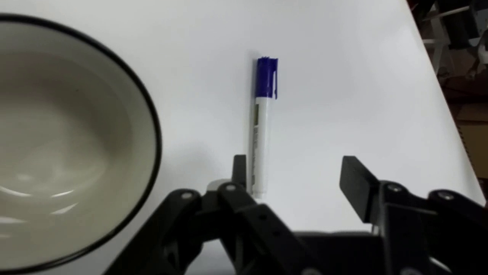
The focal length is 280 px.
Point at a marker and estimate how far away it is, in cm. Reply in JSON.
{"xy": [267, 71], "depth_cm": 26.0}
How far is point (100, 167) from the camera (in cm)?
18.4
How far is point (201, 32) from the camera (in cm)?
23.3
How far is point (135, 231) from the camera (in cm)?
21.1
